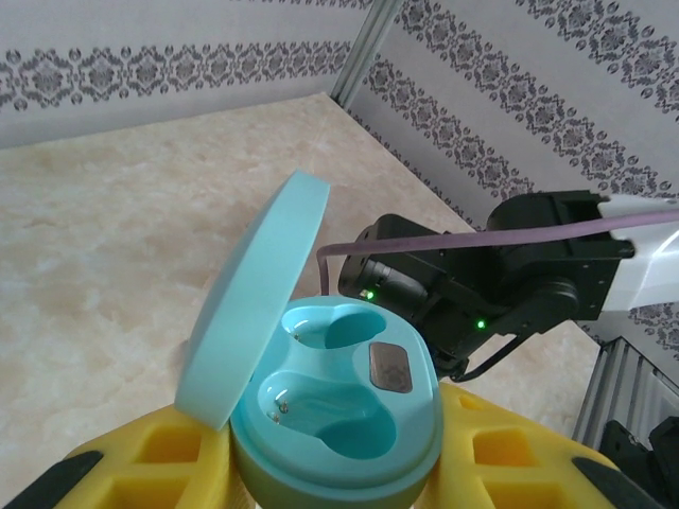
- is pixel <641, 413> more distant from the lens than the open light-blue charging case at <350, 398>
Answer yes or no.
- yes
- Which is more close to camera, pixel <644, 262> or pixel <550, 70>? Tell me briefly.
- Pixel <644, 262>, by the look of it.
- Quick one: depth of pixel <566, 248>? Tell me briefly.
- Somewhere near 245 mm.
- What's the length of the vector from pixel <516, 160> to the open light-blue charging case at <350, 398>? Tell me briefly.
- About 769 mm.
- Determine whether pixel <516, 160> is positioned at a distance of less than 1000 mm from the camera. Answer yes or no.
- yes
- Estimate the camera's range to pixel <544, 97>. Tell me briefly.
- Roughly 680 mm from the viewpoint.
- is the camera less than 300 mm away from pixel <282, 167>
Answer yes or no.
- no
